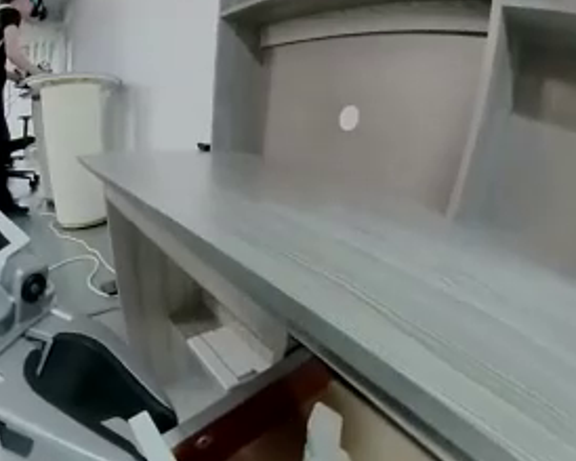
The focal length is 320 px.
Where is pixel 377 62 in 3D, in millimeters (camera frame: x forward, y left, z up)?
(591, -165, 318)

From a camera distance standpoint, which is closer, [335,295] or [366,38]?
[335,295]

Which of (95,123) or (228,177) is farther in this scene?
(95,123)

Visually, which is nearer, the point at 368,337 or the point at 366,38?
the point at 368,337

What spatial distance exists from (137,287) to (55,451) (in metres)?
0.69

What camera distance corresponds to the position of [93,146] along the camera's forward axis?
58.67 inches

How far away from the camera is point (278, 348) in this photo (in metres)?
0.23

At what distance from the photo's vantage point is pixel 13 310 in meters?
0.14

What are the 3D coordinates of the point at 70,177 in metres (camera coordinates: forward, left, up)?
(1.450, 1.075, 0.321)

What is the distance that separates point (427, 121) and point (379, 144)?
10.4cm

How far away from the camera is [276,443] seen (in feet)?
0.64

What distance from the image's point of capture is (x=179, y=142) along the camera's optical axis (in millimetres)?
983

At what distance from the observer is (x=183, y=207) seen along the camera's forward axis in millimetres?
276

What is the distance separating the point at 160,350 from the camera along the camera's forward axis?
2.685 feet

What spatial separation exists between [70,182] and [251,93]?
1.17 meters

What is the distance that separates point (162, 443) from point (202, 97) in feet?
2.87

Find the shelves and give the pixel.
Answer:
(513, 13)

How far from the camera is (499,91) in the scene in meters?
0.36
